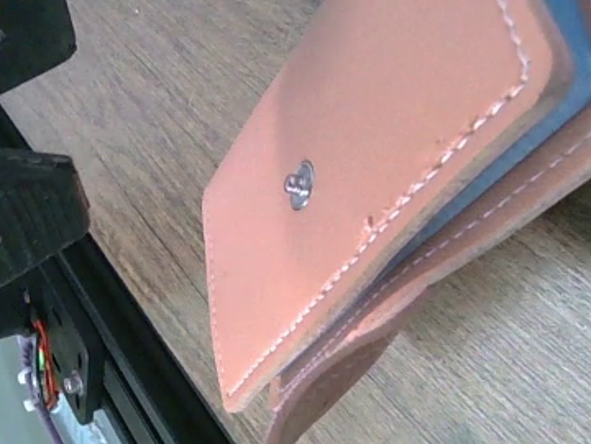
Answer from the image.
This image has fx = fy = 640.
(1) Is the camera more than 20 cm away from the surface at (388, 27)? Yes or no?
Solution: No.
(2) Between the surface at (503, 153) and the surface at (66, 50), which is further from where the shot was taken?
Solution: That would be the surface at (66, 50).
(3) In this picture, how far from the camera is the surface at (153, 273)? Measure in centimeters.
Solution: Maybe 26.8 cm.
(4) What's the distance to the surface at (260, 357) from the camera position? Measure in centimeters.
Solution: 12.2 cm.
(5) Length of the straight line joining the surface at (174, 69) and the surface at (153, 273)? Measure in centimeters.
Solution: It's about 9.0 cm.
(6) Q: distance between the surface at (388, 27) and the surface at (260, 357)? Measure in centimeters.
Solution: Close to 6.3 cm.
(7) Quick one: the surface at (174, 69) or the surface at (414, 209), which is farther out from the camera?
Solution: The surface at (174, 69), I'd say.
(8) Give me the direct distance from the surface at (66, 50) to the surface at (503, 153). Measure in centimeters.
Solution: Close to 10.6 cm.
